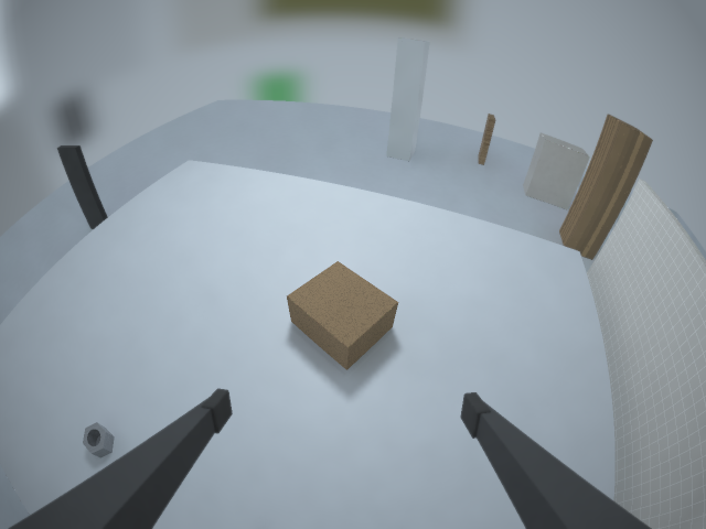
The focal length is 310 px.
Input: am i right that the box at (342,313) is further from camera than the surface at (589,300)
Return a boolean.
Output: False
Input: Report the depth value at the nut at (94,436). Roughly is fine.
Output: Somewhere near 0.25 metres.
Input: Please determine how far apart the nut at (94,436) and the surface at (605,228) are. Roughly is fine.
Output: ~2.77 metres
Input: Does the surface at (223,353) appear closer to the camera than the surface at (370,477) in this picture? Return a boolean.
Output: False
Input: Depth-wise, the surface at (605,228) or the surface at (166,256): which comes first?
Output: The surface at (166,256).
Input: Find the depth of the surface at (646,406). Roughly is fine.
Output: Depth: 0.28 metres.
